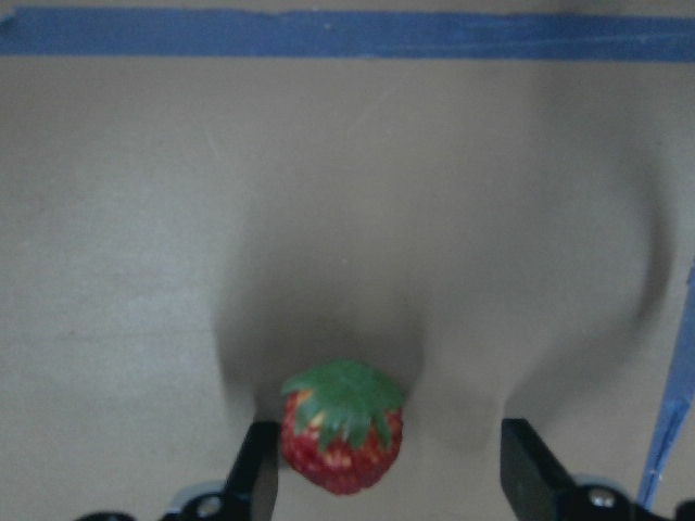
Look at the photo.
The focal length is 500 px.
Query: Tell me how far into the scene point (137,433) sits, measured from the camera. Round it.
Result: around 14 cm
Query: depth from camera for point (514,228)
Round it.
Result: around 13 cm
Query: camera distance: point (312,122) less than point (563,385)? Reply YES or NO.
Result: YES
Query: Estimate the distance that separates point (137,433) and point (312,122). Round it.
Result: around 10 cm
